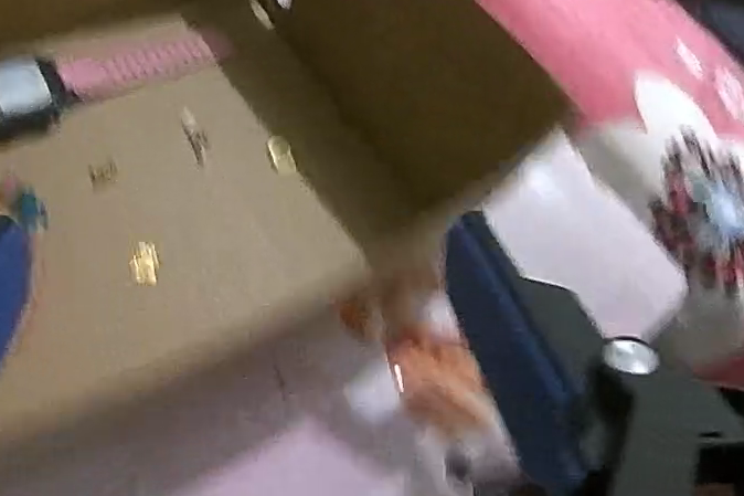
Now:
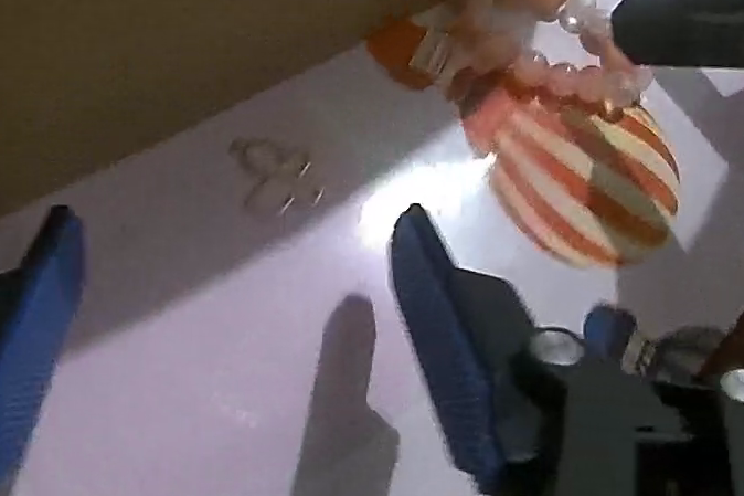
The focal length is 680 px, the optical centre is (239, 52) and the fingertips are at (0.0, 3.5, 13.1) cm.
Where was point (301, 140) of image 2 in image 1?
[295, 362]
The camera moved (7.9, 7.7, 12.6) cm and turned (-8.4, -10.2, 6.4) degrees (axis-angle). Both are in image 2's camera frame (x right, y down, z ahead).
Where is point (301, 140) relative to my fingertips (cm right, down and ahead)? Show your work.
In image 1: (295, 362)
Lens distortion: too large to triangulate
Depth by eye ≈ 15.6 cm
Right of the camera = (x - centre x) · depth / focal length = (301 - 239) · 15.6 / 680 = 1.4 cm
Down from the camera = (y - centre y) · depth / focal length = (140 - 52) · 15.6 / 680 = 2.0 cm
Offset = (right, down, depth) - fingertips = (1.4, 2.0, 15.6) - (0.0, 3.5, 13.1) = (1.4, -1.5, 2.5) cm
Would closing now pinch that exact spot? no
